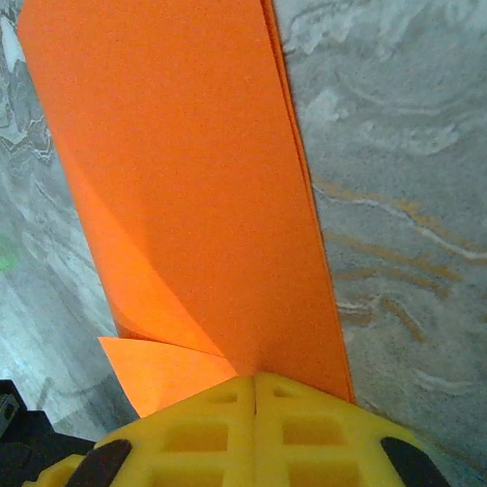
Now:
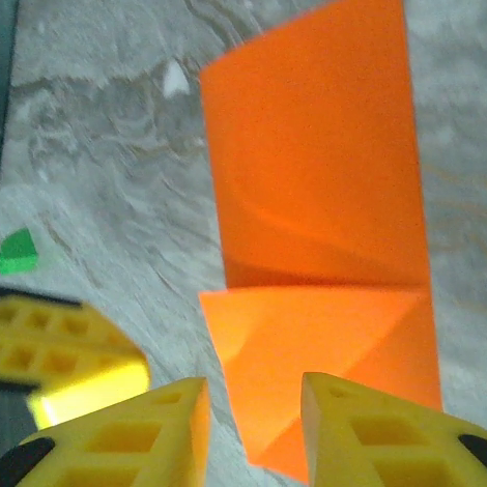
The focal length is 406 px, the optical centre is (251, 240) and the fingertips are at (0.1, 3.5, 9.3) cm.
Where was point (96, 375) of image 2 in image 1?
out of view
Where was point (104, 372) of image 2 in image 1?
out of view
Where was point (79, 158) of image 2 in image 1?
out of view
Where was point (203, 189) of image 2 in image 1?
[67, 196]
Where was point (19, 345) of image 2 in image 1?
out of view
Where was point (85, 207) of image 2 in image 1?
out of view
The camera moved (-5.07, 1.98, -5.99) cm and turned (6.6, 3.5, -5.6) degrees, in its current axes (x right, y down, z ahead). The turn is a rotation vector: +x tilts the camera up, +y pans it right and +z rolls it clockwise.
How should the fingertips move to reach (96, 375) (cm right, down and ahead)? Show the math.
In image 1: out of view, so can't triangulate
Estimated depth ≈ 13.0 cm
Right of the camera = (x − centre x) × depth ÷ focal length = (96 − 251) × 13.0 ÷ 406 = -5.0 cm
Down from the camera = (y − centre y) × depth ÷ focal length = (375 − 240) × 13.0 ÷ 406 = 4.3 cm
Offset = (right, down, depth) − fingertips = (-5.0, 4.3, 13.0) − (0.1, 3.5, 9.3) = (-5.1, 0.8, 3.7) cm
Between the fingers? no
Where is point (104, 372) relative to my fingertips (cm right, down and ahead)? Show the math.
In image 1: out of view, so can't triangulate
Estimated depth ≈ 13.2 cm
Right of the camera = (x − centre x) × depth ÷ focal length = (104 − 251) × 13.2 ÷ 406 = -4.8 cm
Down from the camera = (y − centre y) × depth ÷ focal length = (372 − 240) × 13.2 ÷ 406 = 4.3 cm
Offset = (right, down, depth) − fingertips = (-4.8, 4.3, 13.2) − (0.1, 3.5, 9.3) = (-4.9, 0.8, 3.9) cm
Between the fingers? no
